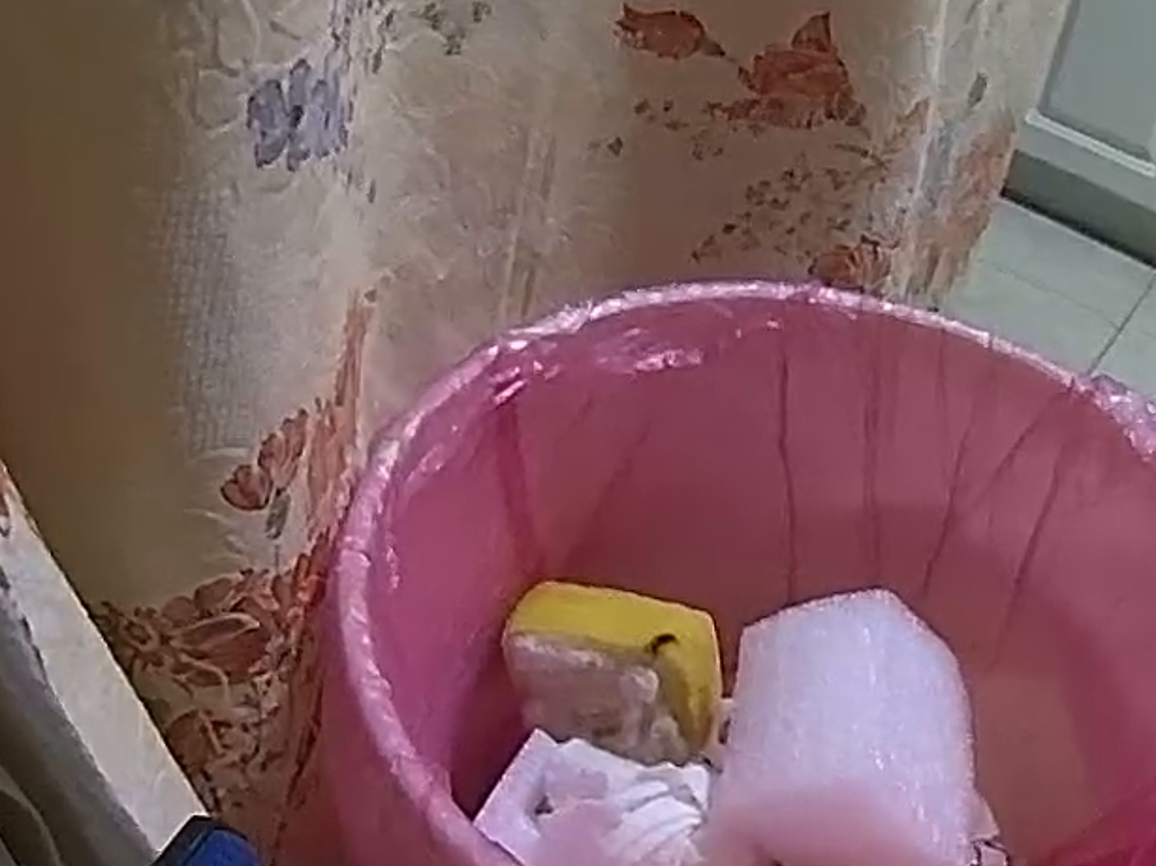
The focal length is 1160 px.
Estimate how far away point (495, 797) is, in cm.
33.4
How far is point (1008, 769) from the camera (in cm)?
39.0
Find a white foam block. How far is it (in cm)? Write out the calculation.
Position in the image: (850, 701)
Edges: (728, 737), (970, 737)
Span in pixels = 970 - 728 = 242 px
Real span ≈ 7.1 cm
Distance = focal length · real span / span in pixels = 1160 · 7.1 / 242 = 34.0 cm
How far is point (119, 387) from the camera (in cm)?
18.2
